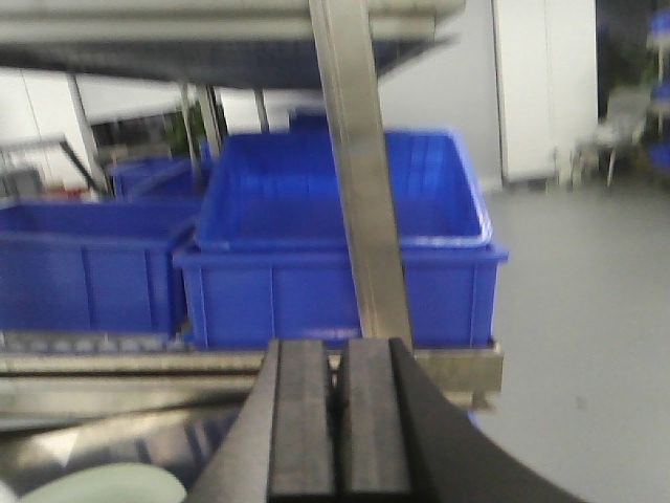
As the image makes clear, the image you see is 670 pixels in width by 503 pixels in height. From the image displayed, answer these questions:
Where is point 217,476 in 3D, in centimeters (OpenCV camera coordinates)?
(-1.7, 3.6, 7.7)

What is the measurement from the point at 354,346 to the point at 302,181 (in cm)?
84.2

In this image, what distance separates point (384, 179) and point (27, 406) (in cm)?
56.6

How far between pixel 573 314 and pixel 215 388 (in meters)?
2.094

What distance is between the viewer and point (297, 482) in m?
0.077

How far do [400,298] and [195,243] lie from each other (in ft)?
1.025

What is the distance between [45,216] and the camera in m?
1.021

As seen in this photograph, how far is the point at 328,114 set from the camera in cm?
55.3

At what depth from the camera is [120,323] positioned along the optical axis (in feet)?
2.668

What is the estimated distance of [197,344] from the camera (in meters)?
0.748

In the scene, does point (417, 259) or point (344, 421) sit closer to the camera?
point (344, 421)

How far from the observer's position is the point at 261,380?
0.102m

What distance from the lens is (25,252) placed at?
2.631ft

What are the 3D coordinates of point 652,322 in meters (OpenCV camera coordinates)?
(1.356, 0.375, 2.229)

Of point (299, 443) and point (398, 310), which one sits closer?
point (299, 443)

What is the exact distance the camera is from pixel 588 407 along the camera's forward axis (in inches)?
69.67

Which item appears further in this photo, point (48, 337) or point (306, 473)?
point (48, 337)
